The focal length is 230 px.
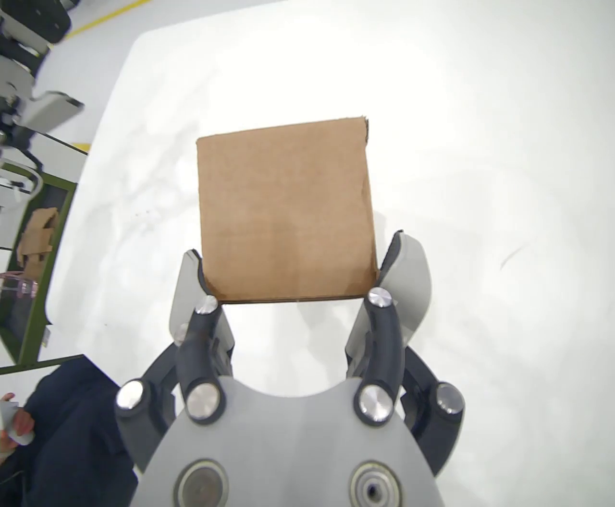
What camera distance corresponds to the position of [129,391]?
0.068 meters

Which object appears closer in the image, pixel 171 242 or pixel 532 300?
pixel 532 300

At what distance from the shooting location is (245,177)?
104 mm

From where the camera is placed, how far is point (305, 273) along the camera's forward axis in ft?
0.331

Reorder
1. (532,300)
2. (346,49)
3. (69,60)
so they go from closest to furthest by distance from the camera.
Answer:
(532,300) → (346,49) → (69,60)

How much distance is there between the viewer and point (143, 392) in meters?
0.068

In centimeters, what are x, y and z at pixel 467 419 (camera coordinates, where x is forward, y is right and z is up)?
(17.3, 14.4, -14.8)

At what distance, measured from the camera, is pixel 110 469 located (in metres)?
0.418

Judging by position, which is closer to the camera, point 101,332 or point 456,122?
point 456,122

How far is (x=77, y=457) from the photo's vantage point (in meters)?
0.393

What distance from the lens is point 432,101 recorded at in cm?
22.2

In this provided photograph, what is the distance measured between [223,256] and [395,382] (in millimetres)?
82

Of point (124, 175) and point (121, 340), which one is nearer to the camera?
point (121, 340)

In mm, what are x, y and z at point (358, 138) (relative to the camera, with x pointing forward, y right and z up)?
(100, 27, 46)

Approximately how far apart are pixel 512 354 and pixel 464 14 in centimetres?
34.7

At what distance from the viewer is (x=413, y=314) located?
81mm

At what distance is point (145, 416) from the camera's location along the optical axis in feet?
0.203

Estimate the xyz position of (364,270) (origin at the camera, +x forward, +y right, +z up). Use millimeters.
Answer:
(99, 29, -12)

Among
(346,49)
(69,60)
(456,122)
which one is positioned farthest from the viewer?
(69,60)

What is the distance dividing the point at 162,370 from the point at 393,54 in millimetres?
344

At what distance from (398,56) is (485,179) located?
168 millimetres

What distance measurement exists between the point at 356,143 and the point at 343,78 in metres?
0.223

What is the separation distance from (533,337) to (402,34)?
1.092 feet
